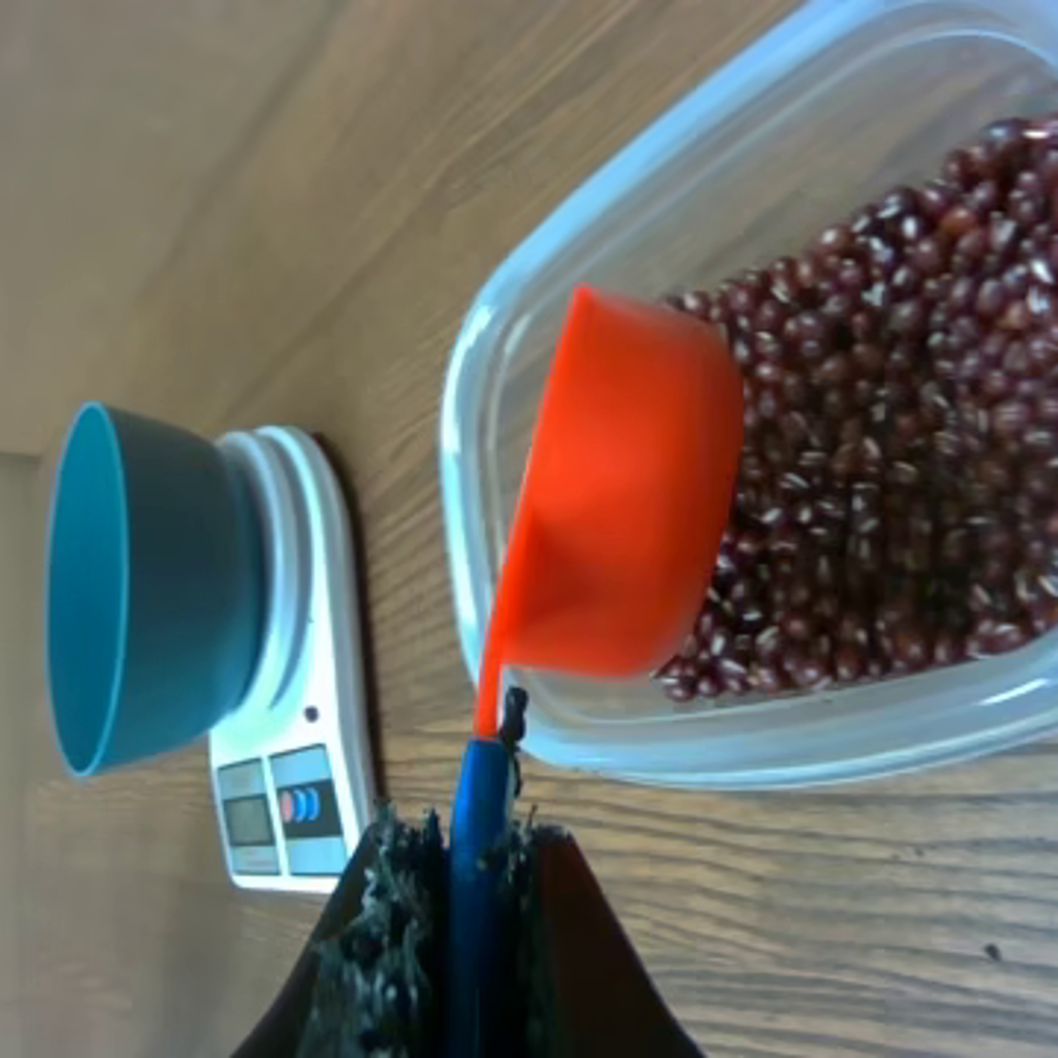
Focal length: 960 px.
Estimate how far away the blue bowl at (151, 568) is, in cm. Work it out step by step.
Physical span ≈ 13.9 cm
Opposite edges: (155, 421), (155, 753)
Span in pixels = 753 - 421 = 332 px
Depth = focal length × physical span / span in pixels = 960 × 13.9 / 332 = 40.2 cm
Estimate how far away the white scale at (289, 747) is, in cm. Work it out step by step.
Physical span ≈ 21.1 cm
Opposite edges: (263, 427), (302, 890)
Span in pixels = √((302 - 263)² + (890 - 427)²) = 465 px
Depth = focal length × physical span / span in pixels = 960 × 21.1 / 465 = 43.6 cm
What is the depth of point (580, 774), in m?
0.299
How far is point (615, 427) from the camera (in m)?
0.133
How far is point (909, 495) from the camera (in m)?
0.186
